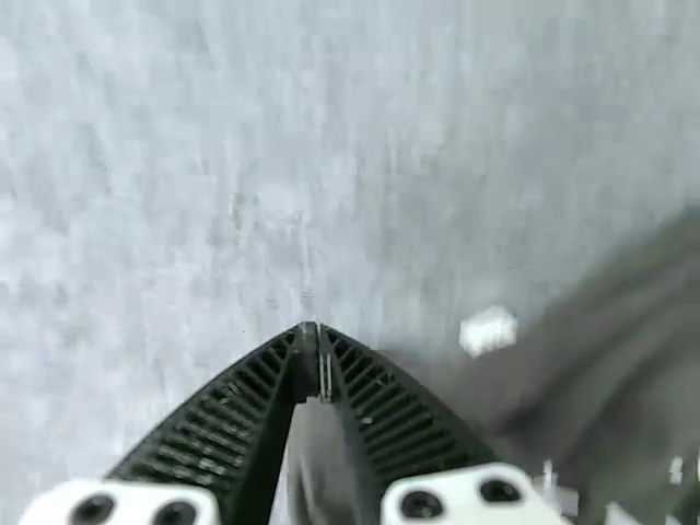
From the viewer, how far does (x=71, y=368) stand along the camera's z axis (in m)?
0.177

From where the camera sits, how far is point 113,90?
16.5 centimetres

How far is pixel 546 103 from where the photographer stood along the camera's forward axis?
168 millimetres

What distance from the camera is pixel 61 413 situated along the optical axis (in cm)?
17.9

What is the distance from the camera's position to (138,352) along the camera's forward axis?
17.7 cm

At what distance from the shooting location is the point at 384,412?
0.095 meters

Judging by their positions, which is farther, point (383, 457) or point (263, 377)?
point (263, 377)

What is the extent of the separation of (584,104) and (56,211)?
0.183 metres

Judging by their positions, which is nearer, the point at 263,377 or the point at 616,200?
the point at 263,377

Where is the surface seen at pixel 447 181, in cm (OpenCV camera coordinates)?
(3.8, -2.6, 17.2)

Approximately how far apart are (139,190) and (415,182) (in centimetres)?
9.4

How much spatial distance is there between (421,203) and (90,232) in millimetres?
114

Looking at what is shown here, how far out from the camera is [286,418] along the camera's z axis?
11.2cm

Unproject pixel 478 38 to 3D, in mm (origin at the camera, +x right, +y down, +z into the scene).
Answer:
(47, -72, 165)

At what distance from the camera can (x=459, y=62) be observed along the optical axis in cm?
16.6

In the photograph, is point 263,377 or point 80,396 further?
point 80,396

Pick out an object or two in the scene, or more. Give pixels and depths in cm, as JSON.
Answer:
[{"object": "small white tag", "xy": [489, 331], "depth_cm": 17.8}]

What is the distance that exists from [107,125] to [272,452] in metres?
0.124
